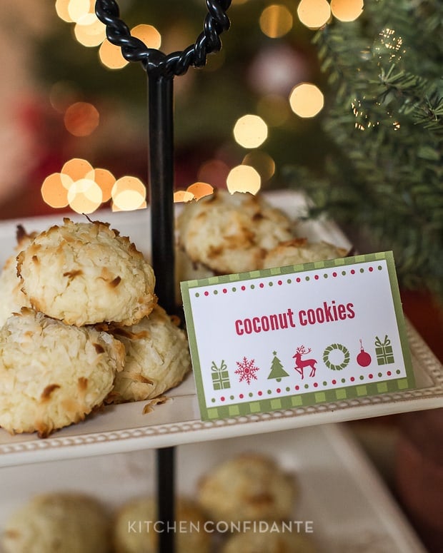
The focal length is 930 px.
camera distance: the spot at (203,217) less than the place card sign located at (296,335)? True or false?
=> false
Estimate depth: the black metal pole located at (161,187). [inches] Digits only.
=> 15.5
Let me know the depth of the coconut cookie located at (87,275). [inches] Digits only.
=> 14.2
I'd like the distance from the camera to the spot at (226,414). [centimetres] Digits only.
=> 36.5
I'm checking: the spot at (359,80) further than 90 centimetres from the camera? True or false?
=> false
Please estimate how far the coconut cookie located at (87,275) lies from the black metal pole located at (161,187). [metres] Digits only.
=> 0.056
